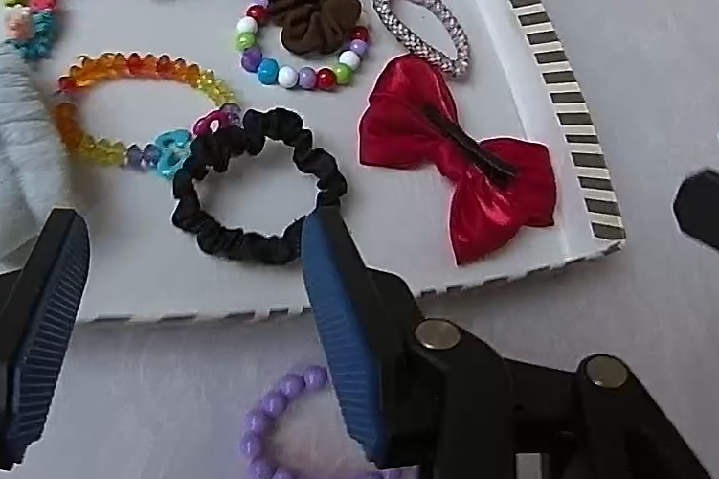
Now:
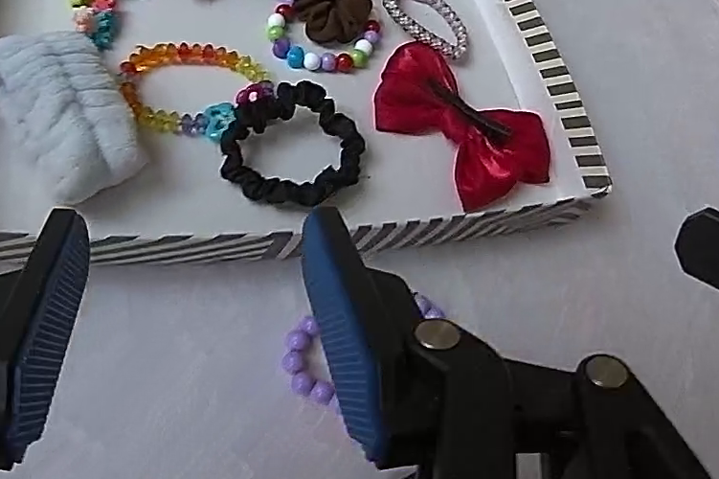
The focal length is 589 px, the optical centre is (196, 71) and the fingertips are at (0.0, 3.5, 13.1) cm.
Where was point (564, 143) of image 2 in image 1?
[573, 181]
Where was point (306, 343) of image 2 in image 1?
[267, 425]
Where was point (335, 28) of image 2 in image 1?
[317, 36]
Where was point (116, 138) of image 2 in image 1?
[43, 185]
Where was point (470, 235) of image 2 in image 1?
[464, 295]
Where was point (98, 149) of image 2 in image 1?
[22, 199]
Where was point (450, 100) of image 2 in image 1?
[448, 130]
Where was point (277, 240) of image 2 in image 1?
[235, 318]
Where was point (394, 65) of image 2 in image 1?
[385, 86]
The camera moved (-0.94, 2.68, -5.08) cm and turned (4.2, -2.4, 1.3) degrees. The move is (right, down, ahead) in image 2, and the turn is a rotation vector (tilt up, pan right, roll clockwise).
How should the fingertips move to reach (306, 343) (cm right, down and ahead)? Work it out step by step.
Same point in image 1: (267, 425)
Lens distortion: too large to triangulate
Depth ≈ 22.3 cm
Right of the camera ≈ 4.5 cm
Down from the camera ≈ 11.3 cm
Offset = (right, down, depth) - fingertips = (4.5, 11.3, 22.3) - (0.0, 3.5, 13.1) = (4.5, 7.8, 9.2) cm
Would closing now pinch that exact spot? no
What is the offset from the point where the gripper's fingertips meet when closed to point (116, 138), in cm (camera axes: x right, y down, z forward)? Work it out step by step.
Same point in image 1: (43, 185)
Lens distortion: small
Corrected for the turn = (43, 185) rotated by (-4.2, 2.4, -1.3) degrees = (70, 232)
Parallax in y = 232 - 138 = 94 px
Pixels from centre = 232 - 71 = 161 px
Depth = (focal length × move down - pixels from centre × move ahead) / parallax = (589 × 2.68 - 161 × (-5.08)) / 94 = (1578.52 - (-817.88)) / 94 = 2396.4 / 94 = 25.5 cm
Right of the camera = (x - centre x) × depth / focal length = (116 - 196) × 25.5 / 589 = -3.5 cm
Down from the camera = (y - centre y) × depth / focal length = (138 - 71) × 25.5 / 589 = 2.9 cm
Offset = (right, down, depth) - fingertips = (-3.5, 2.9, 25.5) - (0.0, 3.5, 13.1) = (-3.5, -0.6, 12.4) cm
Would closing now pinch that exact spot? no
